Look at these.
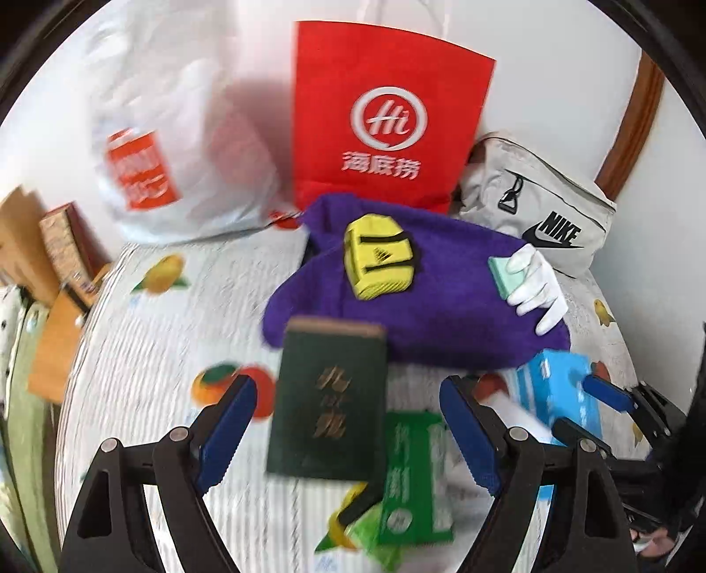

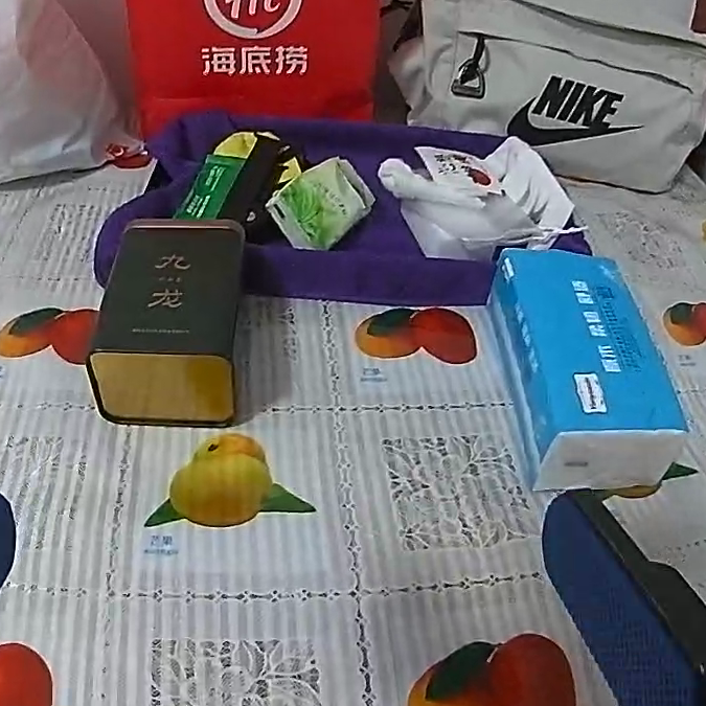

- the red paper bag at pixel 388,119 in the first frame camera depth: 25.8 centimeters.
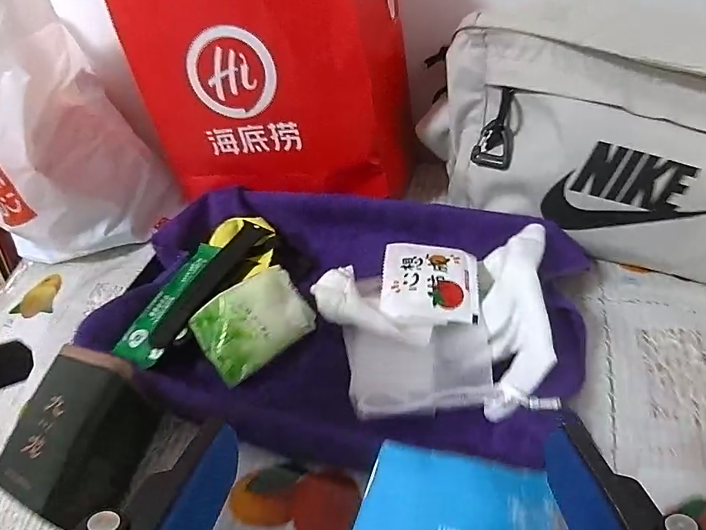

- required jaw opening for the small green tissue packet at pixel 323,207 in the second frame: 5.5 centimeters.
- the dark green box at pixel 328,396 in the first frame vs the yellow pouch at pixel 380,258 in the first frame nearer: The dark green box.
